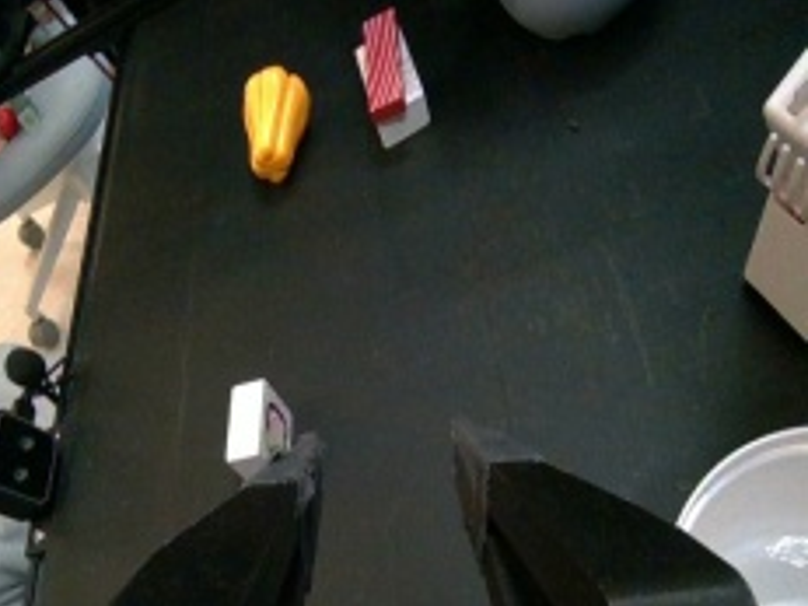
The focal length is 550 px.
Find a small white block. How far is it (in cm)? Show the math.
Location: (260, 432)
Endpoints: (229, 429), (292, 429)
Span in pixels = 292 - 229 = 63 px
Actual span ≈ 4.0 cm
Depth = focal length * actual span / span in pixels = 550 * 4.0 / 63 = 34.9 cm
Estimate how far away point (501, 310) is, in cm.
34.0
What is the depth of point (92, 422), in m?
0.445
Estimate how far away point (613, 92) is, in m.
0.370
